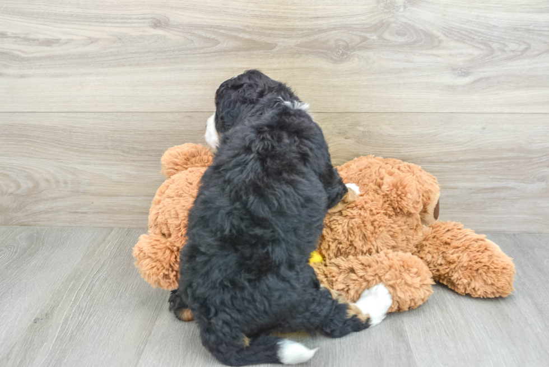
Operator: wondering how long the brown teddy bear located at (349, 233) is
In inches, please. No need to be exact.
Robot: 18 in
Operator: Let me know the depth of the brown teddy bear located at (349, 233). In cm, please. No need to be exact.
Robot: 64 cm
